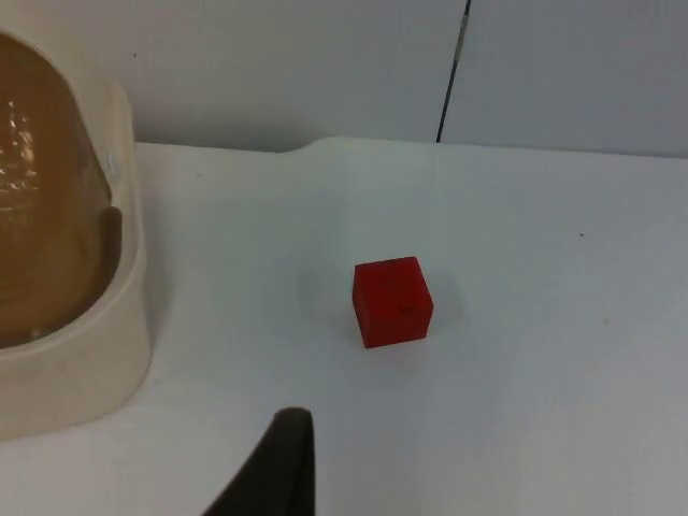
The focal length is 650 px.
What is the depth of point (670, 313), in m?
0.56
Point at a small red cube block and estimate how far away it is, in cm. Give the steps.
Position in the image: (392, 301)
Opposite edges: (385, 262), (400, 342)
Apparent size = sqrt((400 - 385)**2 + (342 - 262)**2) = 81 px
Real size ~ 6.5 cm
Depth = focal length * real size / apparent size = 650 * 6.5 / 81 = 52.2 cm
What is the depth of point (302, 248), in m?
0.58
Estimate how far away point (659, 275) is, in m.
0.58
